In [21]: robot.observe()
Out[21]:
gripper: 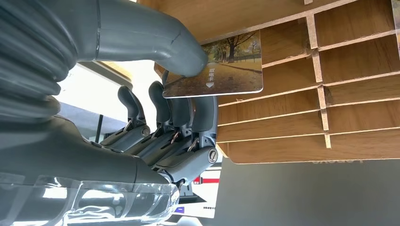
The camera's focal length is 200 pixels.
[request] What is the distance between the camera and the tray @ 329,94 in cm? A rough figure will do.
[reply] Around 15 centimetres
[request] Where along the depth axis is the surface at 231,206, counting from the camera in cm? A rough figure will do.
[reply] Around 32 centimetres
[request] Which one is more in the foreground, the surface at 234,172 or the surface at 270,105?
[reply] The surface at 270,105
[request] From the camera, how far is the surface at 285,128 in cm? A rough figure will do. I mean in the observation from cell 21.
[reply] Around 19 centimetres
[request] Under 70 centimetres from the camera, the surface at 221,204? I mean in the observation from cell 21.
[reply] Yes
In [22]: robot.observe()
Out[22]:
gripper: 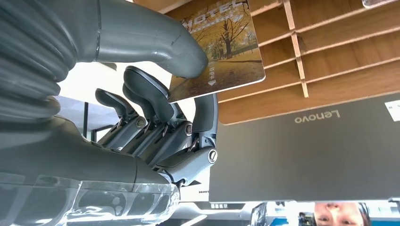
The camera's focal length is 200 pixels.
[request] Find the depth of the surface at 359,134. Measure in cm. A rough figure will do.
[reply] Around 27 centimetres
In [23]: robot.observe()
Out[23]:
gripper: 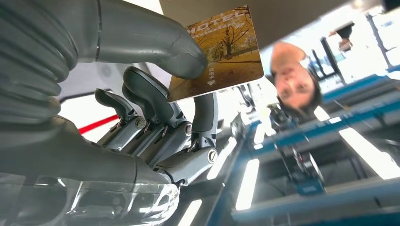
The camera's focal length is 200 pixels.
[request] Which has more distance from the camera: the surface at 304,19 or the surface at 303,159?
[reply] The surface at 303,159
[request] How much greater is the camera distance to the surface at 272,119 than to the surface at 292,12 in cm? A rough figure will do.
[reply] Around 193 centimetres
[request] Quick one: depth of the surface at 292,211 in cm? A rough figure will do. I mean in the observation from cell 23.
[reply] Around 229 centimetres
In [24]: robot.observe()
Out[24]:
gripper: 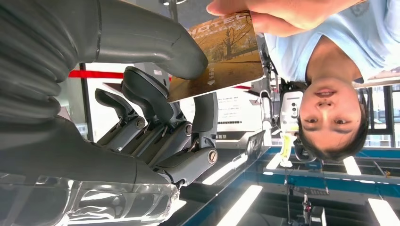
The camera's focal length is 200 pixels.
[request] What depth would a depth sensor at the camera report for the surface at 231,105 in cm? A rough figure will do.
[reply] Around 584 centimetres
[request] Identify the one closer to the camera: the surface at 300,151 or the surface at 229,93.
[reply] The surface at 300,151
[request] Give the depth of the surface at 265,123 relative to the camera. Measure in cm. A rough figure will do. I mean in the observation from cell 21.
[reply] Around 20 centimetres
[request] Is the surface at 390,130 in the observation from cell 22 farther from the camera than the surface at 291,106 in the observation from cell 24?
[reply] No
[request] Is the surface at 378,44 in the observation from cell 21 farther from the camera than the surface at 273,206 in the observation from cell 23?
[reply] No
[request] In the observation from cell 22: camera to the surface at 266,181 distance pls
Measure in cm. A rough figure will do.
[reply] Around 30 centimetres
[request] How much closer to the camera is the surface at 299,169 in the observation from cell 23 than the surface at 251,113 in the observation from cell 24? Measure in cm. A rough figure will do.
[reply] 336 centimetres
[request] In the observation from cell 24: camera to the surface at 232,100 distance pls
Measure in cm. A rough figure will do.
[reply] Around 581 centimetres
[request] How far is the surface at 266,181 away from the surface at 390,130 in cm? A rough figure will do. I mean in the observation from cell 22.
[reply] Around 17 centimetres
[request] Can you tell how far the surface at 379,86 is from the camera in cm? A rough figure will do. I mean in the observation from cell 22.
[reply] Around 18 centimetres
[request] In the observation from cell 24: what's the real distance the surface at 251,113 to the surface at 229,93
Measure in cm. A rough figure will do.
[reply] Around 87 centimetres
